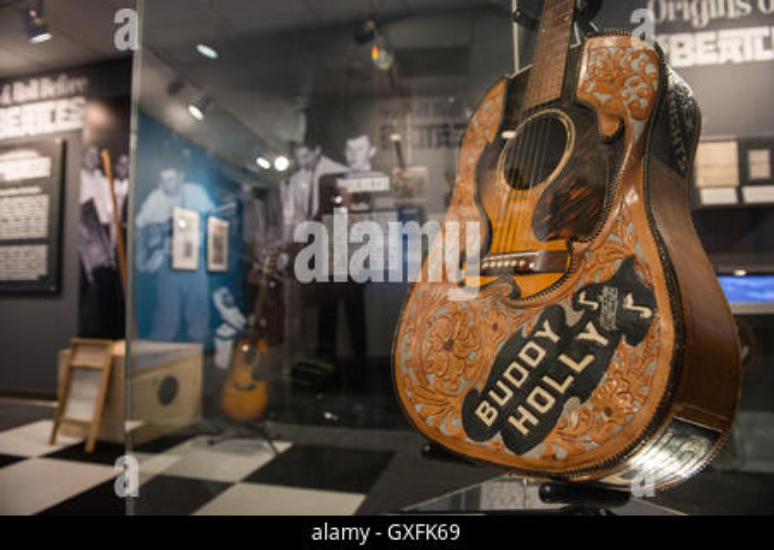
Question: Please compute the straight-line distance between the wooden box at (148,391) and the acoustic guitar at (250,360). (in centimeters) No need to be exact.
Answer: About 64 centimeters.

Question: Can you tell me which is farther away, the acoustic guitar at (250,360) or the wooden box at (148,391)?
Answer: That would be the acoustic guitar.

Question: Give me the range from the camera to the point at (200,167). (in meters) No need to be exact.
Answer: The point at (200,167) sits about 2.85 meters away.

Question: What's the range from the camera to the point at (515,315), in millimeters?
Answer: The point at (515,315) sits about 1421 millimeters away.

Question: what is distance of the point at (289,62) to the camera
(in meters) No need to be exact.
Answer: Roughly 2.80 meters.

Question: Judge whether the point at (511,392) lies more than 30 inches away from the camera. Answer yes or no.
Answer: Yes.

